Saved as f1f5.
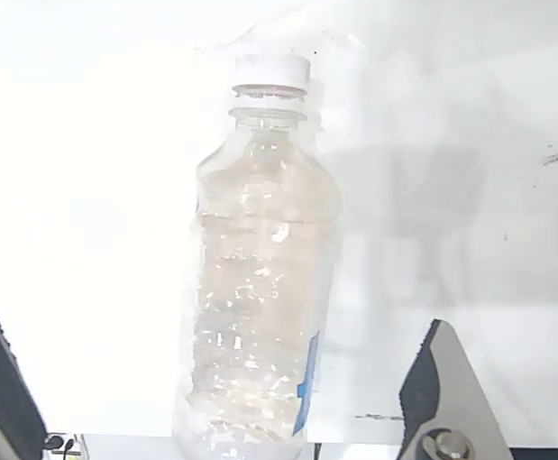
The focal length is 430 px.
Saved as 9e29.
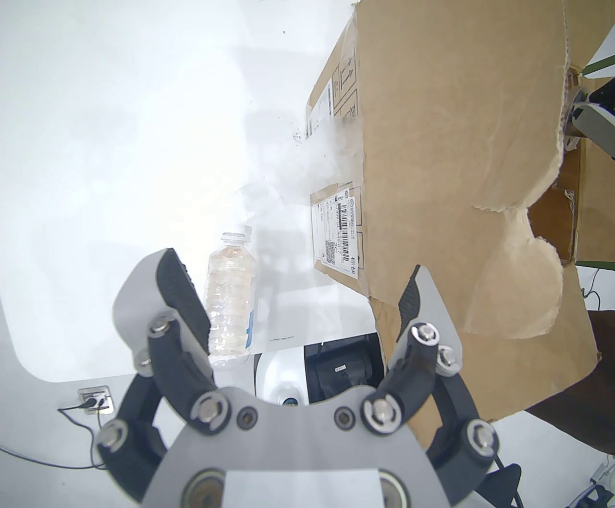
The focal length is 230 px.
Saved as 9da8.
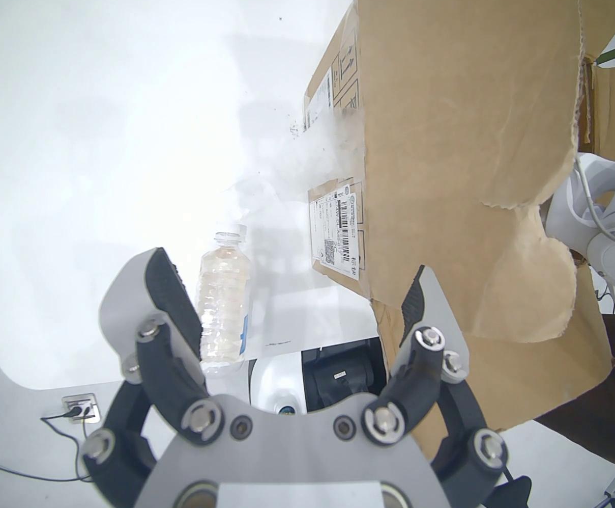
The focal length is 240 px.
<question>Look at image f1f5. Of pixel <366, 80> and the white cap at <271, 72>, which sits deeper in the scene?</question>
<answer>pixel <366, 80></answer>
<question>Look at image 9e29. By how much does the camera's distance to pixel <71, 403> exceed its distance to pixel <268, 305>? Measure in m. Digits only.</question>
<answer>0.507</answer>
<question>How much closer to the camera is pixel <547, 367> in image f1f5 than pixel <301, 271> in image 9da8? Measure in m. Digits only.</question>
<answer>0.127</answer>
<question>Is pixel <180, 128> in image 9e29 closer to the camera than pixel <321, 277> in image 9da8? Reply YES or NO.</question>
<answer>YES</answer>
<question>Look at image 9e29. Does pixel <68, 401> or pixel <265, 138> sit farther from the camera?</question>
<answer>pixel <68, 401></answer>
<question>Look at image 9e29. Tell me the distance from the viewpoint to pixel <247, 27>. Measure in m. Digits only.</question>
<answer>0.284</answer>
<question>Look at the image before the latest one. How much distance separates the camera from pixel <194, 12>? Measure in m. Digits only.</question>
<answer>0.266</answer>
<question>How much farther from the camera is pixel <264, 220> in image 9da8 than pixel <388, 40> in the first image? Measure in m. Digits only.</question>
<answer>0.115</answer>
